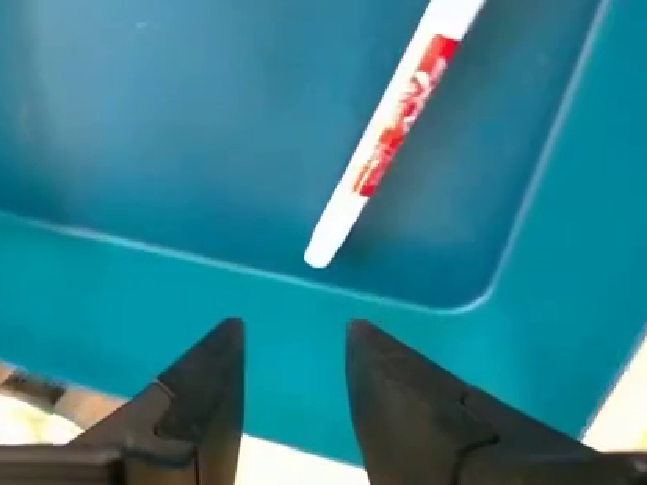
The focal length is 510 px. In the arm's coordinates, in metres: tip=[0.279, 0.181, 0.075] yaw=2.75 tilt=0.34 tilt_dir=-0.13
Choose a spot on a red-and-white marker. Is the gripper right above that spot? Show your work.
Red-and-white marker: pixel (401, 121)
Where the gripper would land: (357, 230)
Gap right in the image ≈ 0.011 m
Gap up in the image ≈ 0.039 m
Image right, in the arm's axes = (cos(yaw), sin(yaw)) = (cos(2.75), sin(2.75)) = (-0.924, 0.382)
Image up, in the arm's axes = (-sin(yaw), cos(yaw)) = (-0.382, -0.924)
Move = gap right · image right + gap up · image up = 0.011 · (-0.924, 0.382) + 0.039 · (-0.382, -0.924) = (-0.025, -0.032) m
Goal = tip + move = (0.279, 0.181) + (-0.025, -0.032) = (0.254, 0.149) m
Length of the move = √((-0.025)² + (-0.032)²) = 0.041 m
Lined up (within 0.02 m)? 0.041 ≥ 0.02, so no
